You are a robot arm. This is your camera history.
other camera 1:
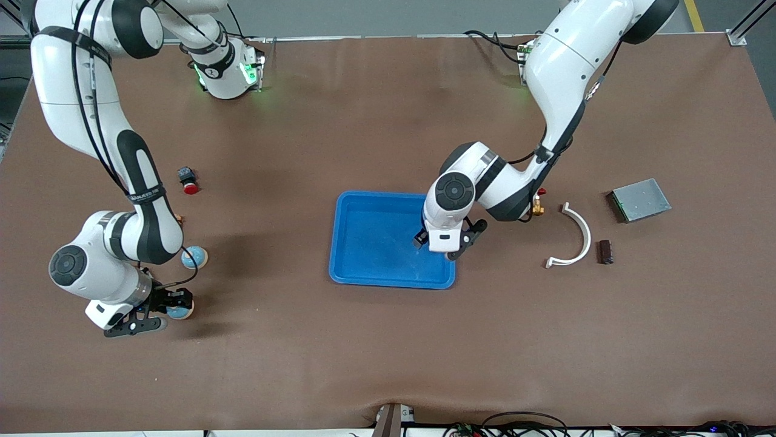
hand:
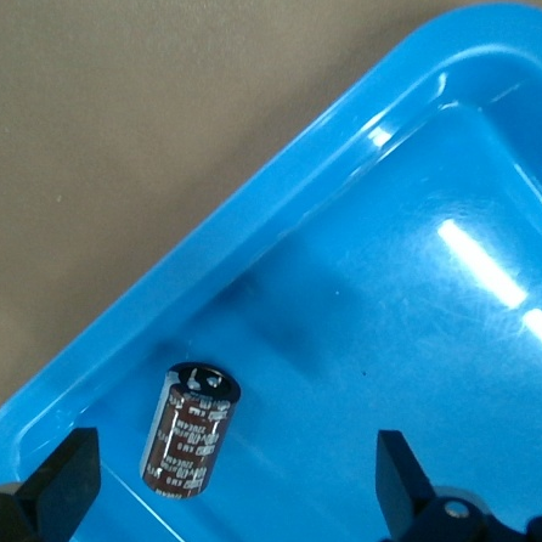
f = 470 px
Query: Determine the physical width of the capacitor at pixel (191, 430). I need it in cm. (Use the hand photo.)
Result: roughly 2.7 cm
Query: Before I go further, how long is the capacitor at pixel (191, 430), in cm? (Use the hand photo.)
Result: roughly 5.2 cm
